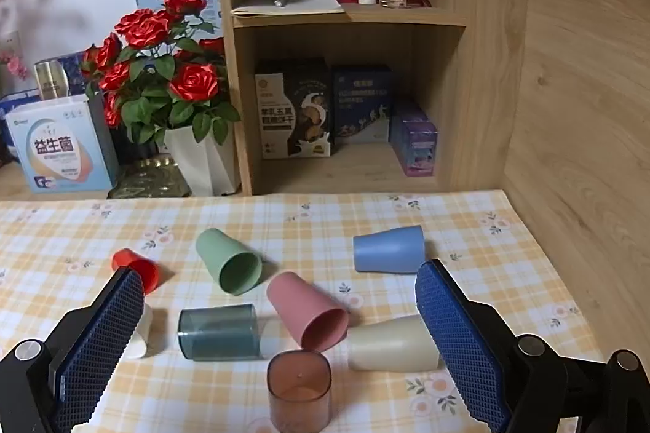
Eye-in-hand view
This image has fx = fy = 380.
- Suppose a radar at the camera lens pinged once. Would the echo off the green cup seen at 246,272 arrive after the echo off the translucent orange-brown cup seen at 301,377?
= yes
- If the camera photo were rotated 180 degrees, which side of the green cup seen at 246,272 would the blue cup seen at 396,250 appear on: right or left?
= left
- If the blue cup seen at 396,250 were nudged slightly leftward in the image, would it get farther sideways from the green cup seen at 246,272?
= no
